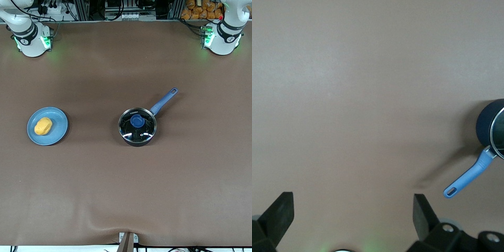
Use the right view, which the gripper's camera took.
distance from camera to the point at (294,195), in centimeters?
63.0 cm.
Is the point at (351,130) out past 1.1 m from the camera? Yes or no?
no
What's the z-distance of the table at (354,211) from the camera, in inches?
About 25.3 in.
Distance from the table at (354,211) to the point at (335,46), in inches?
I'd say 19.9 in.
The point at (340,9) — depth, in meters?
Looks like 0.552 m.
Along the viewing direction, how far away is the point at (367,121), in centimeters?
Depth: 60.1 cm.
